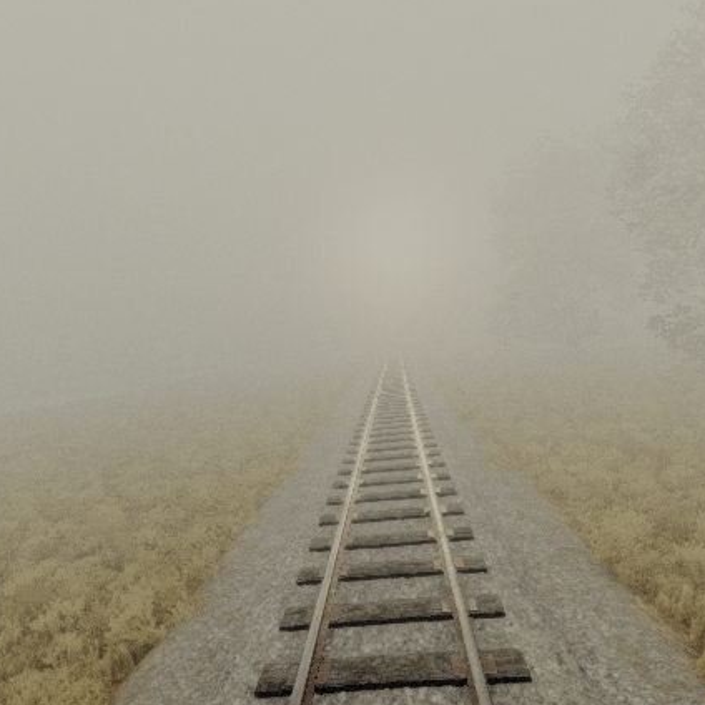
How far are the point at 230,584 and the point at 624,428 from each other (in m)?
12.4

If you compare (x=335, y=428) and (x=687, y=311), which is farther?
(x=687, y=311)

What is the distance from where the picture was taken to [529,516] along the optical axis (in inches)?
368

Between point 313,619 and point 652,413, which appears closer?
point 313,619

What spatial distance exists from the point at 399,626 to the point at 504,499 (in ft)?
15.9

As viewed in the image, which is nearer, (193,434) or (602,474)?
(602,474)

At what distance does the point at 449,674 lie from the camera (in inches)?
200

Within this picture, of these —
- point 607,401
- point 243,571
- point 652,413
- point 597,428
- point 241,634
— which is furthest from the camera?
point 607,401

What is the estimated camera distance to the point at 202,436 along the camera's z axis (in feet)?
73.1

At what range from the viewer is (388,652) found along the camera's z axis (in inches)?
221

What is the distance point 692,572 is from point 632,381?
65.2 ft

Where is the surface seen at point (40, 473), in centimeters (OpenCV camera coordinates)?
(-1009, 385, 1753)

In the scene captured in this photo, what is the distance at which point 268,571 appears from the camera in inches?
323

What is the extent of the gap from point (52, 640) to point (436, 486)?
685cm

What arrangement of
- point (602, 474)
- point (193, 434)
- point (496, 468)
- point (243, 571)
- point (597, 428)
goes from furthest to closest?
1. point (193, 434)
2. point (597, 428)
3. point (496, 468)
4. point (602, 474)
5. point (243, 571)

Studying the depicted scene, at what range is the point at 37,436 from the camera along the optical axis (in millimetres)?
27147

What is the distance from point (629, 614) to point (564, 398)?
16812 millimetres

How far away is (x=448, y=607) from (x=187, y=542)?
548cm

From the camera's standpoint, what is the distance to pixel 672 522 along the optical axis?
8584 millimetres

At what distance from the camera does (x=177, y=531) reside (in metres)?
11.0

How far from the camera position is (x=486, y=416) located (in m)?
20.6

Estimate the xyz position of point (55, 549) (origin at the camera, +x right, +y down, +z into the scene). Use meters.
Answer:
(-5.80, 3.81, 10.70)
